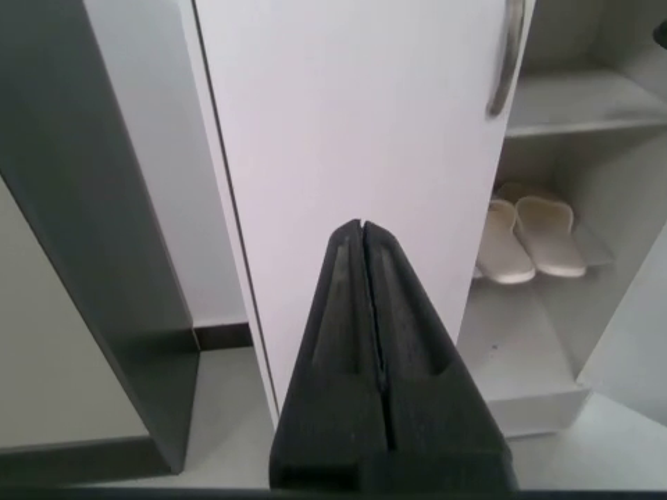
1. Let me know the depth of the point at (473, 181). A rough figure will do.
approximately 42 cm
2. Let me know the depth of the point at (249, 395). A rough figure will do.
approximately 85 cm
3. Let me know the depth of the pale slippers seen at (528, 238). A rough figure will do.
approximately 62 cm
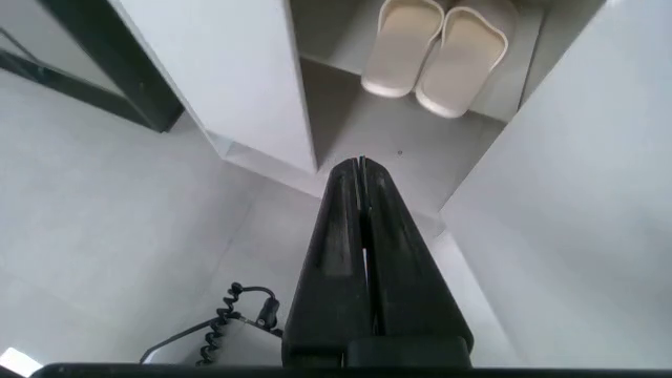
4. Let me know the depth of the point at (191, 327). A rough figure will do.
approximately 75 cm
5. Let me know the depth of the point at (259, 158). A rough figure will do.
approximately 85 cm
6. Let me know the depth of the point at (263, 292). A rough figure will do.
approximately 77 cm
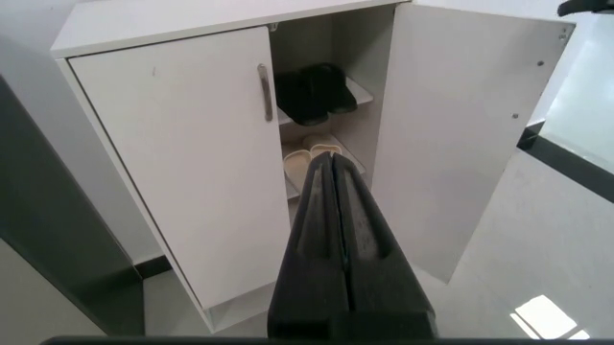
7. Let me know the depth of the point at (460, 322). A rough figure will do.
approximately 86 cm
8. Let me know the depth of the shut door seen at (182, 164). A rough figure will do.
approximately 49 cm
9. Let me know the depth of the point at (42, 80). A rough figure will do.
approximately 58 cm
